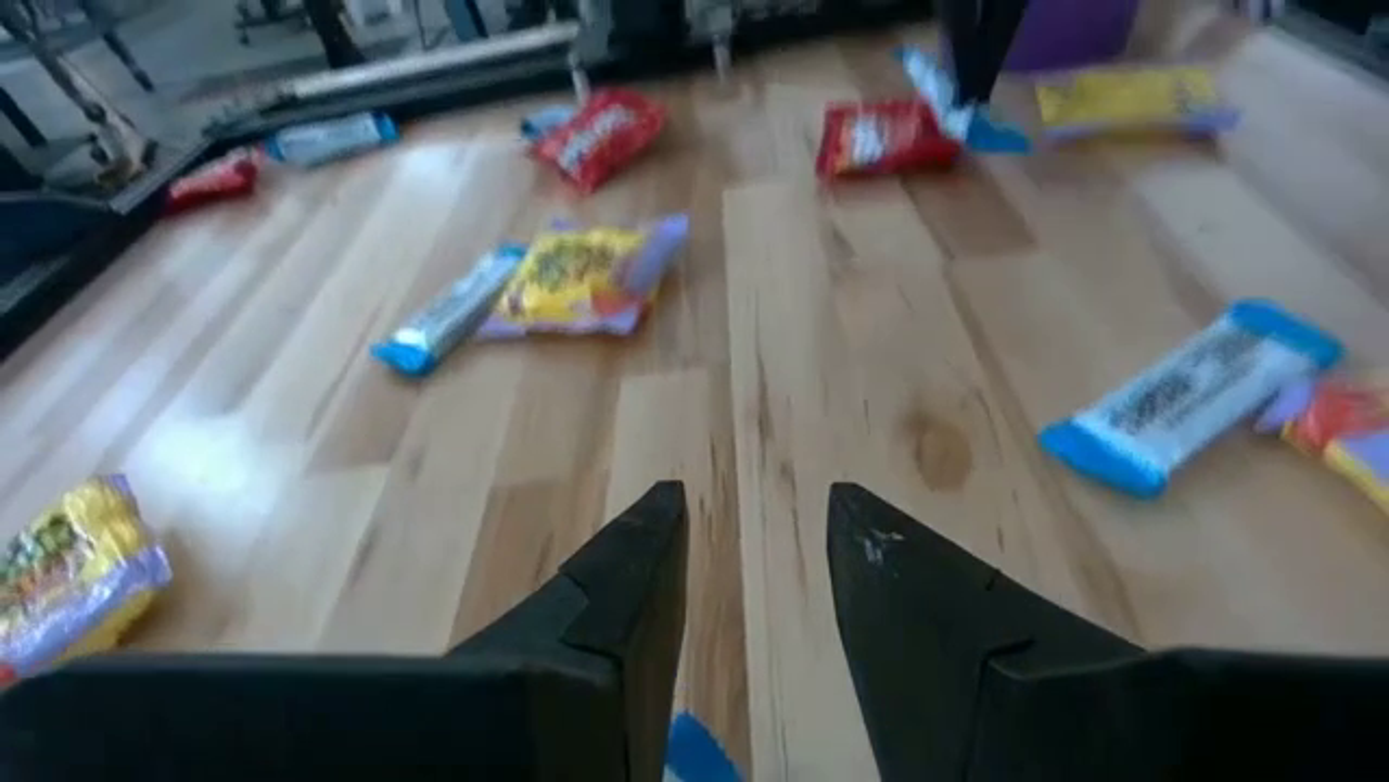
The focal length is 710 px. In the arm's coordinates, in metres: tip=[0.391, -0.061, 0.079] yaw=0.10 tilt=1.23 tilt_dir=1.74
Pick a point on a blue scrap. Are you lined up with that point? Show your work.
Blue scrap: pixel (695, 748)
Going straight down, the gripper lands at: (812, 759)
Offset right in the image ≈ -0.025 m
Offset up in the image ≈ -0.002 m
Image right, in the arm's axes = (cos(yaw), sin(yaw)) = (cos(0.10), sin(0.10)) = (0.995, 0.100)
Image up, in the arm's axes = (-sin(yaw), cos(yaw)) = (-0.100, 0.995)
Move = offset right * image right + offset up * image up = -0.025 * (0.995, 0.100) + (-0.002) * (-0.100, 0.995) = (-0.025, -0.004) m
New position = tip + move = (0.391, -0.061) + (-0.025, -0.004) = (0.366, -0.065) m
Distance to move = sqrt((-0.025)^2 + (-0.004)^2) = 0.025 m
Lined up (within 0.02 m)? 0.025 >= 0.02, so no
